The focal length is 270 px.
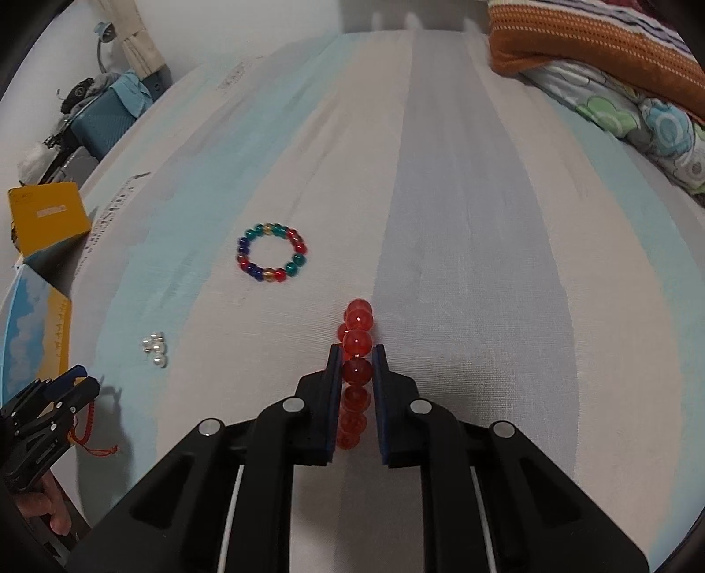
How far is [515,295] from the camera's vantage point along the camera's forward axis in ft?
0.57

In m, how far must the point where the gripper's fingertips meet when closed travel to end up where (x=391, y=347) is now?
0.04

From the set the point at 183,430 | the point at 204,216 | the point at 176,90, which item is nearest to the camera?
the point at 183,430

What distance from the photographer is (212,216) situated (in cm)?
26.0

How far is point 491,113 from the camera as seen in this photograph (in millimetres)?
316

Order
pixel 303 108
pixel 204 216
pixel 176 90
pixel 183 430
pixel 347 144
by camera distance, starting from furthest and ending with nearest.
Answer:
pixel 176 90 → pixel 303 108 → pixel 347 144 → pixel 204 216 → pixel 183 430

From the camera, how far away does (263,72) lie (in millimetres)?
541

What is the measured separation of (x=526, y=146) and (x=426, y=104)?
16.5 centimetres

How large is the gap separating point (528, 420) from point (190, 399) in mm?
233

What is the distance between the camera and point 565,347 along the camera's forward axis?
0.15 m

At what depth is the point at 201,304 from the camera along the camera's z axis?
202mm

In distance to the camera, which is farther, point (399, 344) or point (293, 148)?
point (293, 148)

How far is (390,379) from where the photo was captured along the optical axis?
0.09 metres

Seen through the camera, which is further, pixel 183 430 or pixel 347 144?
pixel 347 144

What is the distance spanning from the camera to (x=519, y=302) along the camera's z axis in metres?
0.17

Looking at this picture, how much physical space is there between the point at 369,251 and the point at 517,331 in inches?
4.88

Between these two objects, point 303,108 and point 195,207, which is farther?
point 303,108

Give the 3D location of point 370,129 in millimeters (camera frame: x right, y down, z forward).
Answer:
(14, -205, 310)

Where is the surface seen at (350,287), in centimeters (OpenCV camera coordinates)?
(-0.6, 0.0, 19.3)

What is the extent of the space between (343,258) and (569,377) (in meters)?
0.19

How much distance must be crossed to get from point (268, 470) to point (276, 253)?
0.19 metres

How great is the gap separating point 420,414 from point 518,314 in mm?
135

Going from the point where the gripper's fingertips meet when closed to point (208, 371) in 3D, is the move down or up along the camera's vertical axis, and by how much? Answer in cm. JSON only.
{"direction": "down", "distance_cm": 2.6}

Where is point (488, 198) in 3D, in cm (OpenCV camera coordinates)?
(12.0, -8.3, 22.4)

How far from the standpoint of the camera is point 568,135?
0.946 feet

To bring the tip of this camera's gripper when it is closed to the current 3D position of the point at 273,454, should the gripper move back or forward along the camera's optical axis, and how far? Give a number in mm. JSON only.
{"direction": "back", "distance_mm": 76}

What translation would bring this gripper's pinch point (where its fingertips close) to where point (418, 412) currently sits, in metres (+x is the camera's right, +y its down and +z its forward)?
(0.016, -0.001, -0.059)
